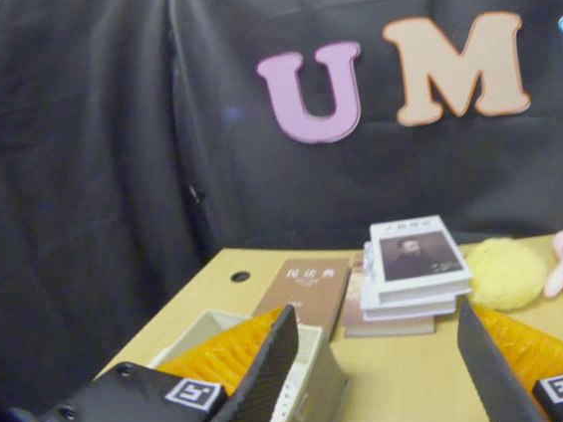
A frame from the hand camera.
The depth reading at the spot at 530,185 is 69.7 cm.
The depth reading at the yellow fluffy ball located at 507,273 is 47.1 cm.
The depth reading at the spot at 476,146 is 73.2 cm.
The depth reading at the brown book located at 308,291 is 68.1 cm.
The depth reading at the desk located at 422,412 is 36.5 cm.
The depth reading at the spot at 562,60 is 52.1 cm.
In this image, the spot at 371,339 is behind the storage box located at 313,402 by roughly 20.8 cm.
